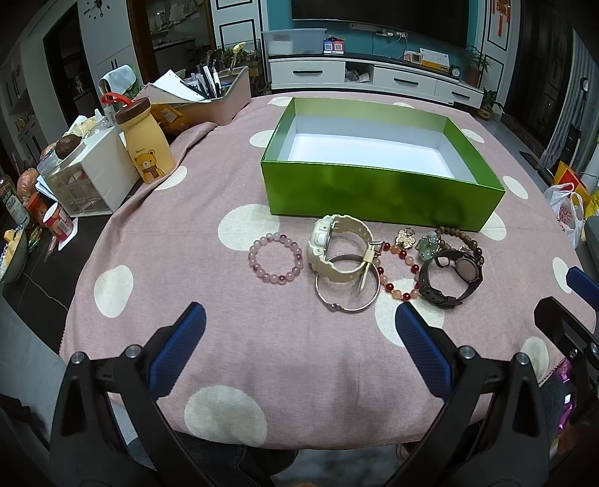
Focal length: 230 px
1. Tell me the distance from the viewpoint to the cream watch located at (339, 249). I need it in centimeters. No need to be exact. Digits only.
23
2. Quick one: depth of the open green box located at (378, 187)? I need it in centimeters. No need to be exact. Digits only.
21
3. The dark watch located at (451, 277) to the pen tray located at (210, 97), how far? I need it in centimeters. No need to be exact. Digits only.
55
4. Tell me the distance between the camera and the dark watch located at (451, 277). I need it in centimeters. No need to be exact. Digits only.
20
5. farther from camera: the bear bottle located at (146, 146) or the pen tray located at (210, 97)?
pen tray
